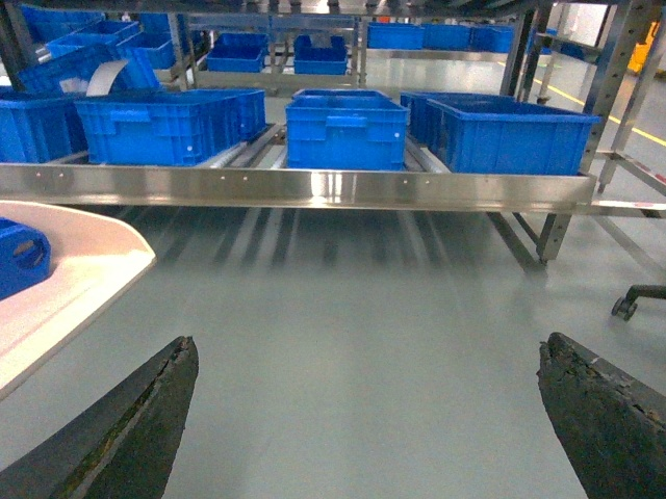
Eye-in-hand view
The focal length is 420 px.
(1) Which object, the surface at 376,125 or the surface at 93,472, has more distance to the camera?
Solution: The more distant is the surface at 376,125.
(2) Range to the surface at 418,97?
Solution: The depth is 146.9 cm.
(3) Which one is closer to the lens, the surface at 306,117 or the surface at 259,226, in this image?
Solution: Should be the surface at 306,117.
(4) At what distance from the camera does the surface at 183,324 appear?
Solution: Depth: 112.0 cm.
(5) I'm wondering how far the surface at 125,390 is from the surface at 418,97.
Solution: Close to 154.2 cm.
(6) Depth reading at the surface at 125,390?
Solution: About 8.1 cm.
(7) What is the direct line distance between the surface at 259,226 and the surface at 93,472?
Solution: My estimate is 157.3 cm.
